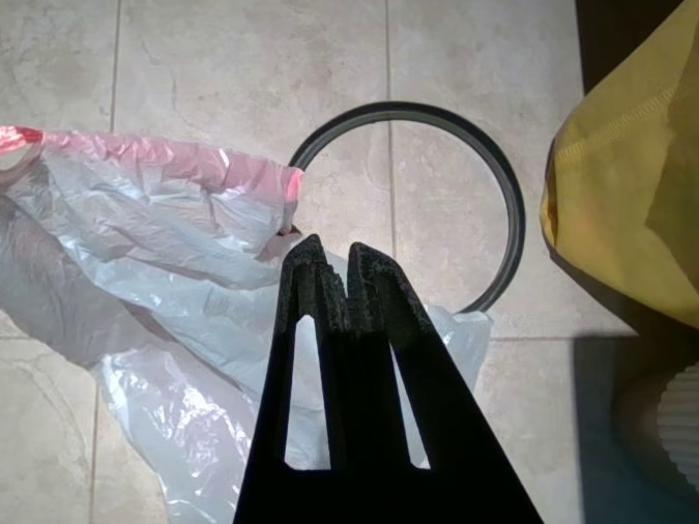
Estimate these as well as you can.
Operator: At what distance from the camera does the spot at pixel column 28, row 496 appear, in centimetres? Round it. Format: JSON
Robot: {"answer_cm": 64}
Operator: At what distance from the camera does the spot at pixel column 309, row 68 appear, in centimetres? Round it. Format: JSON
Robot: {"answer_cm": 76}
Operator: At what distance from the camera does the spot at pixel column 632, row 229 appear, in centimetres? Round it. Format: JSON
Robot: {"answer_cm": 66}
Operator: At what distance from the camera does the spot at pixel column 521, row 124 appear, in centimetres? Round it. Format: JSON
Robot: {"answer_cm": 77}
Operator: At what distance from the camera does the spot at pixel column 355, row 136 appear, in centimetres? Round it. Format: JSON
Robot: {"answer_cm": 75}
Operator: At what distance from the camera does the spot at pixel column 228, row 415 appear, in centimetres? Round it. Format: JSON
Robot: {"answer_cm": 63}
